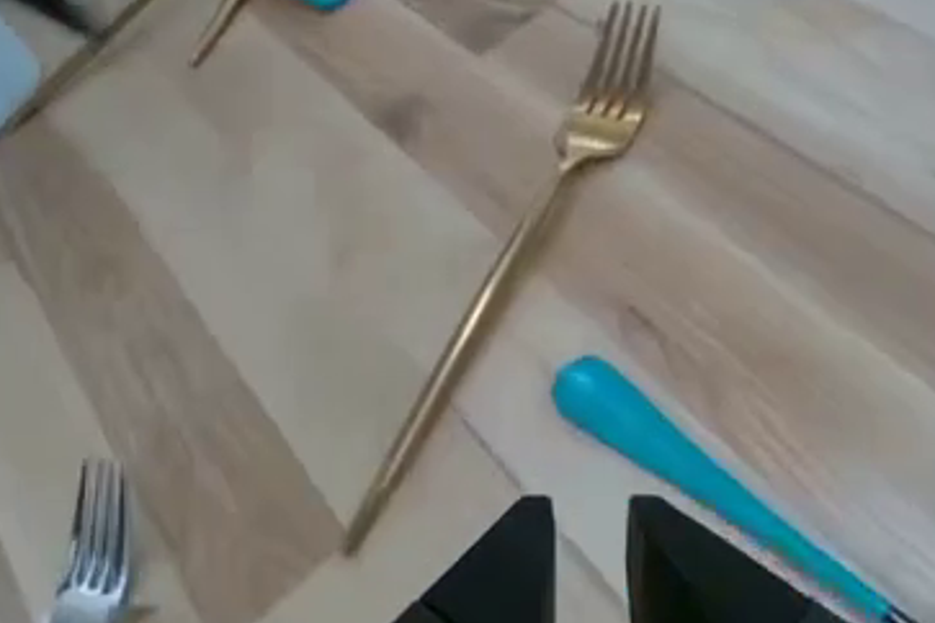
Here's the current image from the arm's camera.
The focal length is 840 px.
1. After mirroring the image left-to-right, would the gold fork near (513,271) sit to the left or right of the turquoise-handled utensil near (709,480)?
right
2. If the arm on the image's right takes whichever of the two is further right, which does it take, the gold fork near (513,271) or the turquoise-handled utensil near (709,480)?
the turquoise-handled utensil
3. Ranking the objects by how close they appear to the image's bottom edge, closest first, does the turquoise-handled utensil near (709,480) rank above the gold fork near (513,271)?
yes
